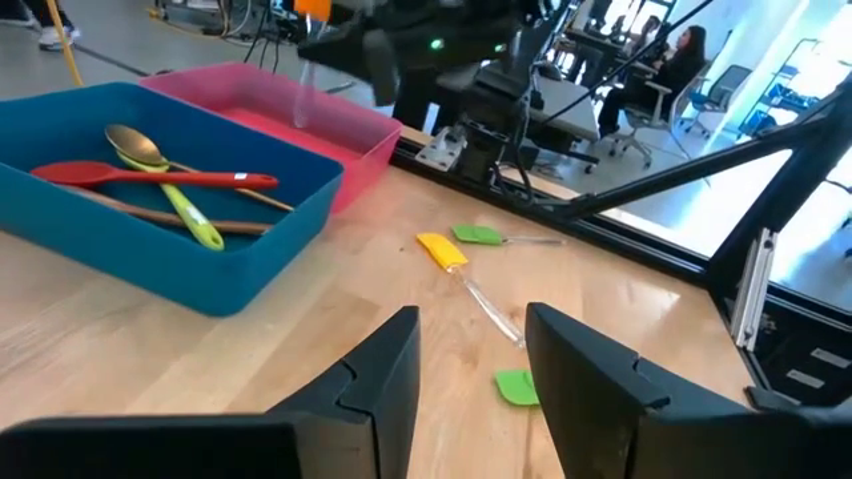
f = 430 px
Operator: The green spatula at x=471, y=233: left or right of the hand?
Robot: Right
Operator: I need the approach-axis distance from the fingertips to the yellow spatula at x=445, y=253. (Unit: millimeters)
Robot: 326 mm
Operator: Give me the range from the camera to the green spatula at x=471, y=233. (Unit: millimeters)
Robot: 509 mm
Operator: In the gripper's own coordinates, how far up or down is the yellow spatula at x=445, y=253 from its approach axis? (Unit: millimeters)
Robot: Down 109 mm
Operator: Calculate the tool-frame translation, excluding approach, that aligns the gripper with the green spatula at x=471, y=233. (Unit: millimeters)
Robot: Right 38 mm, down 107 mm
